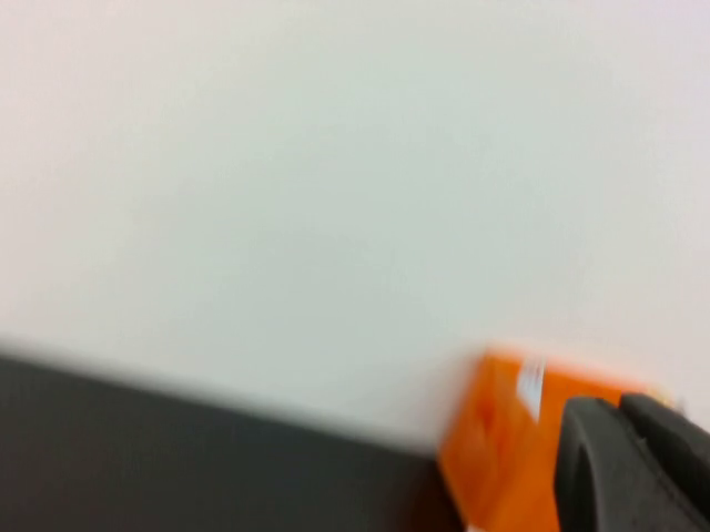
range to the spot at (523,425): 0.580 m
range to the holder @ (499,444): 0.602 m
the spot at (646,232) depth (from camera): 0.625 m
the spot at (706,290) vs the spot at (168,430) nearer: the spot at (168,430)
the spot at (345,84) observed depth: 0.542 m
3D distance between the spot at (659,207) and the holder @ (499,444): 0.261 m
